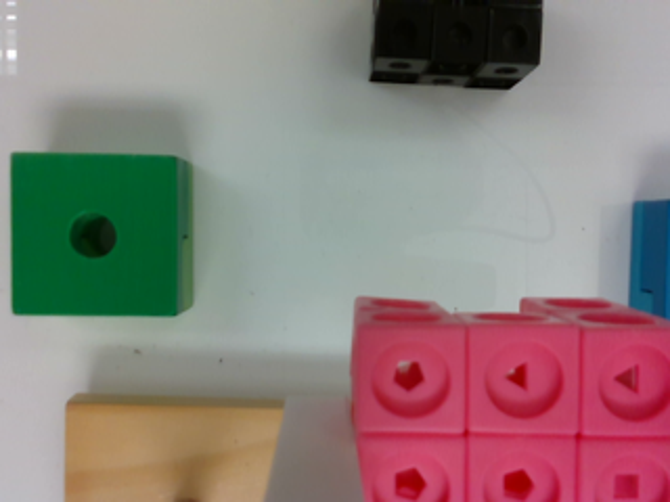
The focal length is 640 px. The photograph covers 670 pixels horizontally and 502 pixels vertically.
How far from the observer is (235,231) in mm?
255

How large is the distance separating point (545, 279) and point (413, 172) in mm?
68

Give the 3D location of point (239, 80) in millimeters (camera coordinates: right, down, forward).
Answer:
(-38, -67, 254)

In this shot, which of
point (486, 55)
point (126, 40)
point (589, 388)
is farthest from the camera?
point (126, 40)

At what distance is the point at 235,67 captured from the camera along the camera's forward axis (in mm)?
254

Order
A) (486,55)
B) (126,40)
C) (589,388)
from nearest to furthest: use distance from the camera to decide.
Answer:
(589,388) < (486,55) < (126,40)

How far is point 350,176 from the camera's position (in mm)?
255

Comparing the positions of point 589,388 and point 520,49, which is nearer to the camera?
point 589,388

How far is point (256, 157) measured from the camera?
10.02 inches

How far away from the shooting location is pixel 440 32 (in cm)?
21.9

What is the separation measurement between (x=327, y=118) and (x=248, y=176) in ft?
0.129

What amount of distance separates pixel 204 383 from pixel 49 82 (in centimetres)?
13.3

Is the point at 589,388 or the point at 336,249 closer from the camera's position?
the point at 589,388

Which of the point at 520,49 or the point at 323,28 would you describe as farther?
the point at 323,28

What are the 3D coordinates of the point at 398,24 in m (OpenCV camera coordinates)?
(0.021, -0.077, 0.219)

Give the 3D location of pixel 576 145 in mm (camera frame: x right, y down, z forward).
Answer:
(95, -42, 257)

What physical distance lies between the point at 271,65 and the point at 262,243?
70mm

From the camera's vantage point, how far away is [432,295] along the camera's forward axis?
256mm

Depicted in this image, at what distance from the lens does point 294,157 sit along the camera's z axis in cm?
25.5

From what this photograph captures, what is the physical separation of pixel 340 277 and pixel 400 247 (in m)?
0.027

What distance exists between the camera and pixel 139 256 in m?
0.226

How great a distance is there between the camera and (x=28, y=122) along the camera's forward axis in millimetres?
253

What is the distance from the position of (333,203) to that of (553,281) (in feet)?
0.305
